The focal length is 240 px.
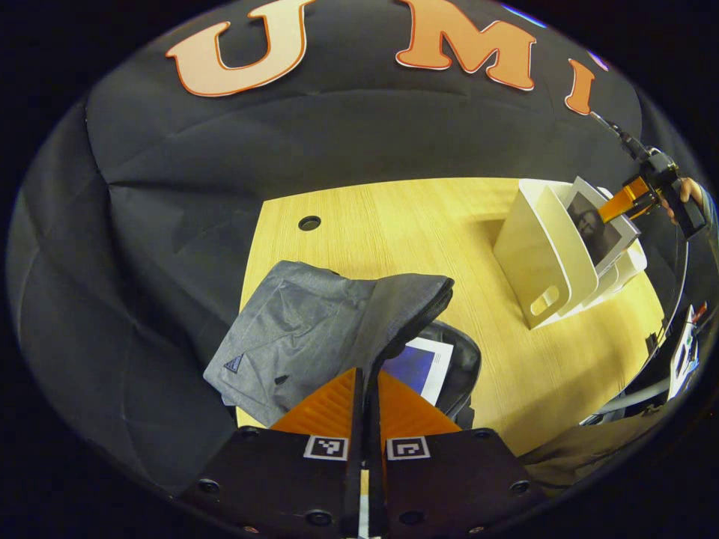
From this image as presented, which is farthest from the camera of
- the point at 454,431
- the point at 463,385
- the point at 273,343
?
the point at 273,343

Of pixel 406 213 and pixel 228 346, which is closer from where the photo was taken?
pixel 228 346

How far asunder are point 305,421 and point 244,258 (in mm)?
665

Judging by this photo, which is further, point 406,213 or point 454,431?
point 406,213

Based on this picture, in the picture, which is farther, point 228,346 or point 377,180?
point 377,180

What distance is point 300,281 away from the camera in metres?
0.431

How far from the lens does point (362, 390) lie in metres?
0.112

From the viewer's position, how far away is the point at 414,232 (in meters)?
0.543

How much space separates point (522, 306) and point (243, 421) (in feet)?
1.881

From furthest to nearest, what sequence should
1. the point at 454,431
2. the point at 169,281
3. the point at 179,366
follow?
the point at 169,281 → the point at 179,366 → the point at 454,431

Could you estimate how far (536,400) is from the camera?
0.279m

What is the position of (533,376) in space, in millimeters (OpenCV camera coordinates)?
(319, 218, 310)

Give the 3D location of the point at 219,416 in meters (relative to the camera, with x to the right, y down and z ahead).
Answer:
(-0.391, 0.456, 0.456)

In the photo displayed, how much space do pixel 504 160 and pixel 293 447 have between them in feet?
2.826

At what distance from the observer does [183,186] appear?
1.650 feet

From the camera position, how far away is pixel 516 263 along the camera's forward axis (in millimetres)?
404

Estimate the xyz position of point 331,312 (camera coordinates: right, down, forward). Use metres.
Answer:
(-0.047, 0.081, 0.389)

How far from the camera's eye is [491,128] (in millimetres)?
485

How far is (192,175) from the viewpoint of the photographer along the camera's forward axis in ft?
1.589

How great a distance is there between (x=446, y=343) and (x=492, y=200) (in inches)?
20.31

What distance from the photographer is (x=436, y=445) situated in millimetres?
58

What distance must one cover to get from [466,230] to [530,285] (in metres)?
0.230

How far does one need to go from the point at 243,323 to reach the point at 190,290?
43.2 cm
